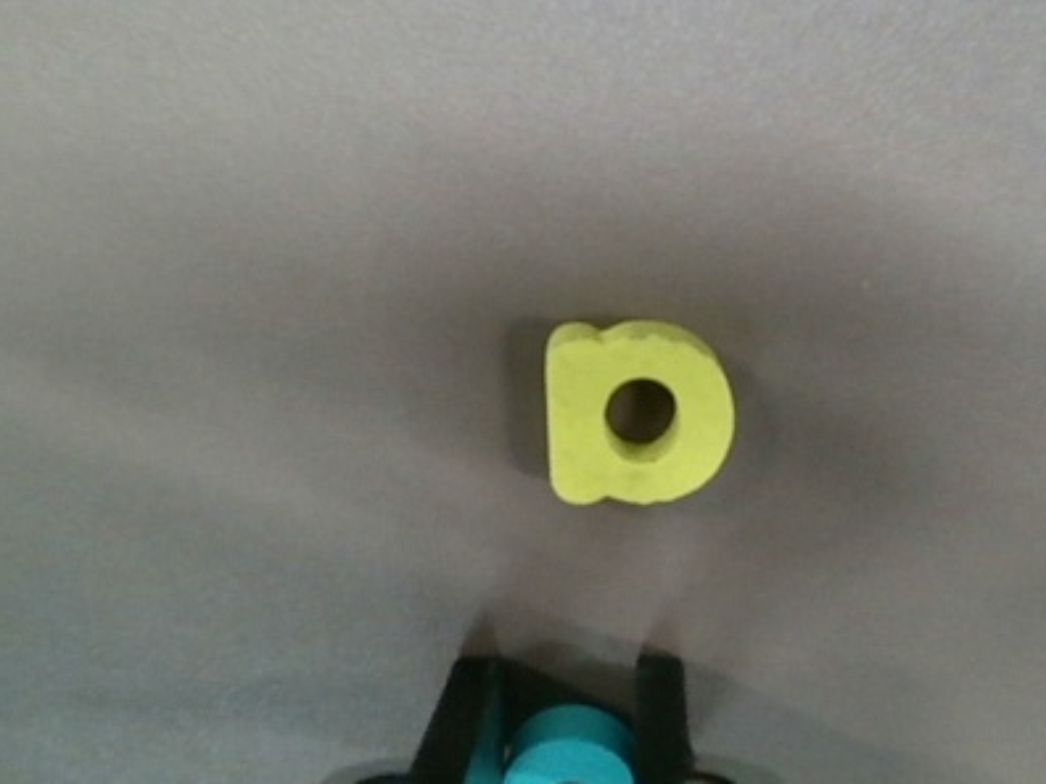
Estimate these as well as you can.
From this vantage point, how far off is the yellow letter in meters? Tell me briefly. -> About 0.134 m from the camera.
For a 0.042 m opening, is the yellow letter narrow enough? Write 1 for yes and 0 for no. -> 1
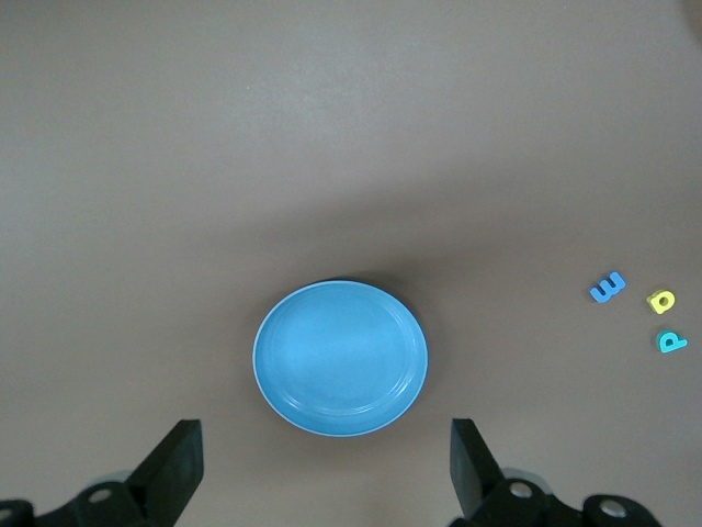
From this vantage point, how far off is the blue plate in meters? Tell me briefly. -> About 0.497 m from the camera.
For a 0.11 m opening, is the blue plate narrow enough? Write 1 for yes and 0 for no. -> 0
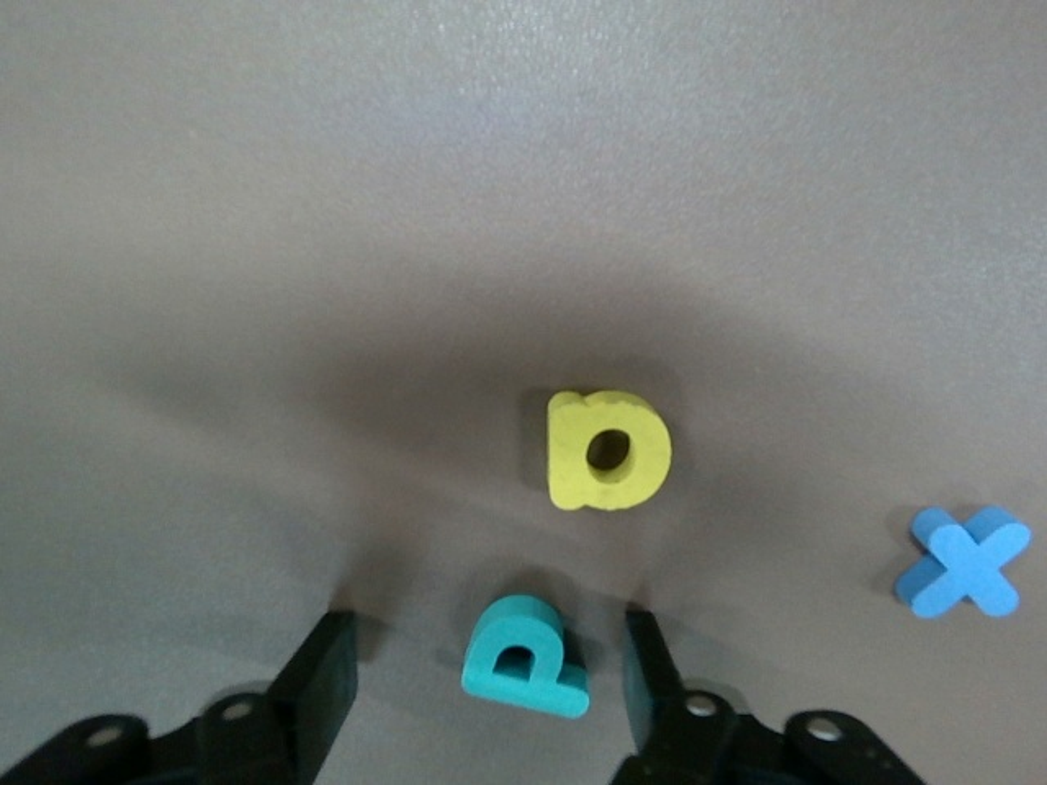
From this vantage point, how far off is the yellow letter in meters? Tell me briefly. -> About 0.127 m from the camera.
